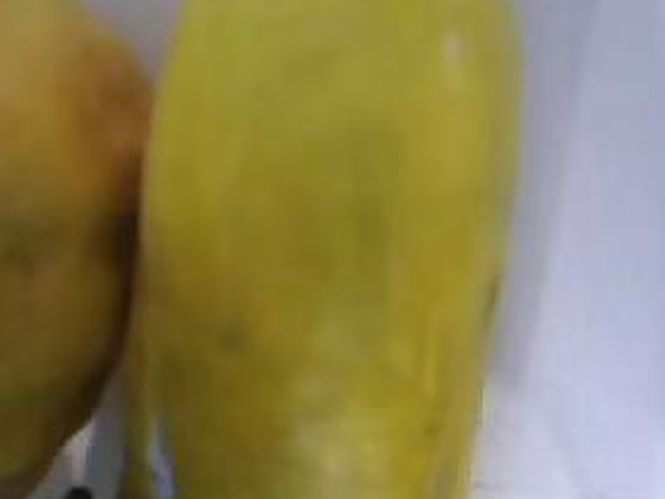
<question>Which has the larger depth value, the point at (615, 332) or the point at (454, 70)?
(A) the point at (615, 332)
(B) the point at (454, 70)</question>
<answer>A</answer>
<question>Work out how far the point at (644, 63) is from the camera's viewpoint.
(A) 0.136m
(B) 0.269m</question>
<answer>A</answer>
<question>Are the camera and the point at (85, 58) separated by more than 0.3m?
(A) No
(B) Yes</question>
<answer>A</answer>
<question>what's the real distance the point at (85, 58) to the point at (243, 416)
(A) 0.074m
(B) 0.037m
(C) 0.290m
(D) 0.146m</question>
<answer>B</answer>
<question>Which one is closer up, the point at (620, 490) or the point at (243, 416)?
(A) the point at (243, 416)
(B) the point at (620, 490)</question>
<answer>A</answer>
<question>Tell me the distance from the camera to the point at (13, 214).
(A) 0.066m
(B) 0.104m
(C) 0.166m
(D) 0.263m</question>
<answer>B</answer>
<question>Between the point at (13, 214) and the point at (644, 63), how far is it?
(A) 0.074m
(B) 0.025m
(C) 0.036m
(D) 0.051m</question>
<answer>A</answer>
